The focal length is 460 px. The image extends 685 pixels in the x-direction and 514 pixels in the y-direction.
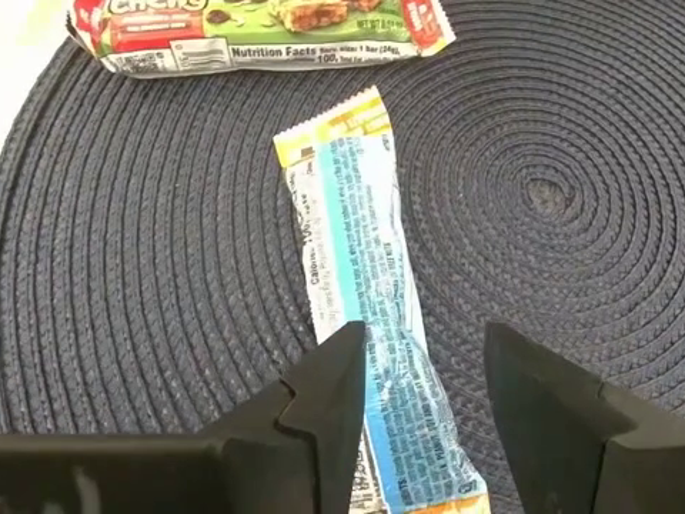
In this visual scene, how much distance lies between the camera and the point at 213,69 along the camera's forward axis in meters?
0.172

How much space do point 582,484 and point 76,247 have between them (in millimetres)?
151

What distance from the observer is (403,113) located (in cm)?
17.2

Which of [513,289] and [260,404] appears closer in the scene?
[260,404]

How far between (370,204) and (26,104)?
12.8 cm

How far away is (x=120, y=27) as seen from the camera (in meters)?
0.162

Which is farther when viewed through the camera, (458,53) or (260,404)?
(458,53)

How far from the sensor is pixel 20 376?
0.448 feet

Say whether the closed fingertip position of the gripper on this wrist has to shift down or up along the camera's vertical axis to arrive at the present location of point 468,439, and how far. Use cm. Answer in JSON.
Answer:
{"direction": "down", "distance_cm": 3.3}

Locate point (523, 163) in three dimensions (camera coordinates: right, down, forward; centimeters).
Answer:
(6.6, -3.4, 16.5)

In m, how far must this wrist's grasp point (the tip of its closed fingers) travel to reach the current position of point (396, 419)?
0.024

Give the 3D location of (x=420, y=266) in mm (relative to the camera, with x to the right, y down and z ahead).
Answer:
(26, 3, 150)

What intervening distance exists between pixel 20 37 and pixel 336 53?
119 millimetres

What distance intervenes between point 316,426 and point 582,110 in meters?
0.170

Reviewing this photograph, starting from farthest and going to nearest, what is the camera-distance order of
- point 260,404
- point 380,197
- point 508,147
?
1. point 508,147
2. point 380,197
3. point 260,404

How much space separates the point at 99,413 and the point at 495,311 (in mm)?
120

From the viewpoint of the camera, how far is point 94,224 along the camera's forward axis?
6.08 inches

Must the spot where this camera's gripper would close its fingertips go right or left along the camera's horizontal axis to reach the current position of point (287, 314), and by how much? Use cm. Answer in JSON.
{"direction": "left", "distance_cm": 3.6}

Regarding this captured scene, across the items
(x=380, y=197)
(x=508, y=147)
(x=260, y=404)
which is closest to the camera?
(x=260, y=404)

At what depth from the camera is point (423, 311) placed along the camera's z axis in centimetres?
14.5

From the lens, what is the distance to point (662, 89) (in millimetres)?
181

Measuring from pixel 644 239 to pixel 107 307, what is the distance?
179mm

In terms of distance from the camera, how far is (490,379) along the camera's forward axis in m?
0.098

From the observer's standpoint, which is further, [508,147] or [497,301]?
[508,147]

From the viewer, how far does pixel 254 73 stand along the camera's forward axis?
0.179 m

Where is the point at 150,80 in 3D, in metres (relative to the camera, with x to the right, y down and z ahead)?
(-0.070, -0.065, 0.177)

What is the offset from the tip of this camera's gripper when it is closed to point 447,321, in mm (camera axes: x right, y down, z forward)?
(13, 1, 36)
